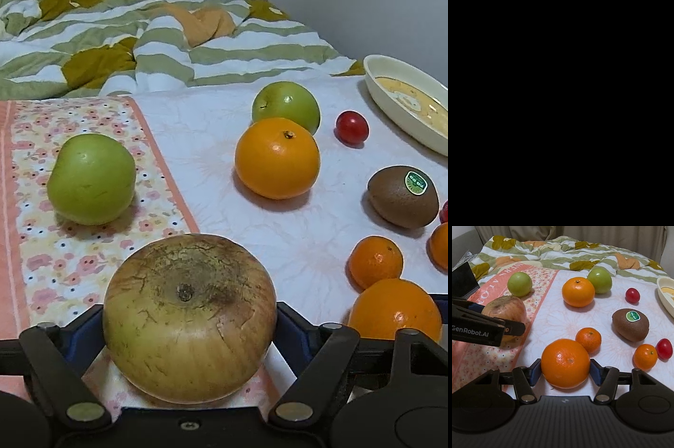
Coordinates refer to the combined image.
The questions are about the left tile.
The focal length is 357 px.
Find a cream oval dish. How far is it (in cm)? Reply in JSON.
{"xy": [427, 113], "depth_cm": 38.3}
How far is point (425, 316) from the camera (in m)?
0.154
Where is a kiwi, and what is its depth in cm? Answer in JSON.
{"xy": [403, 195], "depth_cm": 22.2}
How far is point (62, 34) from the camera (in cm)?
73.6
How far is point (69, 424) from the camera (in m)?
0.057
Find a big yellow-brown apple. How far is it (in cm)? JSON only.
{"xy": [189, 317], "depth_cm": 11.7}
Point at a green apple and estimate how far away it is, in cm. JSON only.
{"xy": [91, 179], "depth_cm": 18.3}
